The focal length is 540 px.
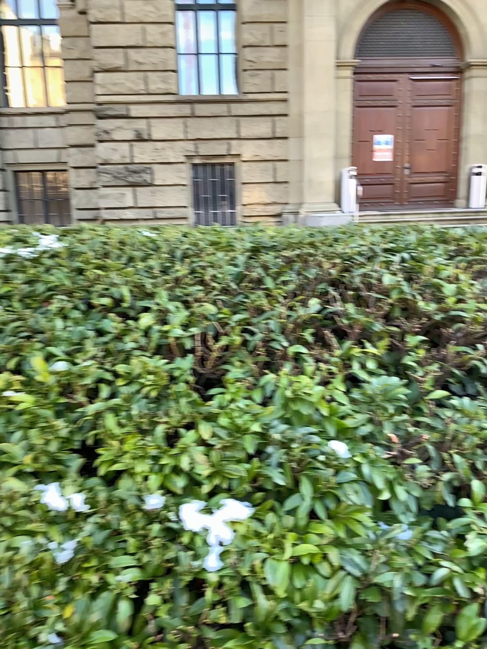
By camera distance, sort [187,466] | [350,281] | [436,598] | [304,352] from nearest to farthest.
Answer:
[436,598], [187,466], [304,352], [350,281]

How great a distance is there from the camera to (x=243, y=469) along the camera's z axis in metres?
1.43

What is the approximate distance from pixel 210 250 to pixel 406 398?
1036mm

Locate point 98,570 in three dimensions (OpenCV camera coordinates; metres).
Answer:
(-0.33, 0.59, 1.25)

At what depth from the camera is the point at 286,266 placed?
90.4 inches

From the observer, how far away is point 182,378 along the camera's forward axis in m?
1.70

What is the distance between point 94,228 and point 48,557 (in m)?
1.60

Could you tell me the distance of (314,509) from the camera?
1365 mm

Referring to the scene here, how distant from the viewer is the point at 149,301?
6.47 ft

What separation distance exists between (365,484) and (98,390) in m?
0.82

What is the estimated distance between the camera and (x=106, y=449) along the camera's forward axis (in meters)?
1.48

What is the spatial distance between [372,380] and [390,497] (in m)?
0.38

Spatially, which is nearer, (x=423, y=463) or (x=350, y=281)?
(x=423, y=463)

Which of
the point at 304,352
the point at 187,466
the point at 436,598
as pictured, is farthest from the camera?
the point at 304,352

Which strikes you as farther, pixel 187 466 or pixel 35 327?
pixel 35 327

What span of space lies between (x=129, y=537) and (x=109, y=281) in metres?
1.04

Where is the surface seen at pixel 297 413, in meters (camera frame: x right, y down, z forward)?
(0.16, 0.28, 1.59)

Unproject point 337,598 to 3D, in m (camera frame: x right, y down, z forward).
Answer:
(0.22, 0.65, 1.24)

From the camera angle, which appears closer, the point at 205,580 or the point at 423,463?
the point at 205,580

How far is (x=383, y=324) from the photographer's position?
7.69 feet

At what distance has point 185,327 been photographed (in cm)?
194

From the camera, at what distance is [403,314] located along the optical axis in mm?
2328

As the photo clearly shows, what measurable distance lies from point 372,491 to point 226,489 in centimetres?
39
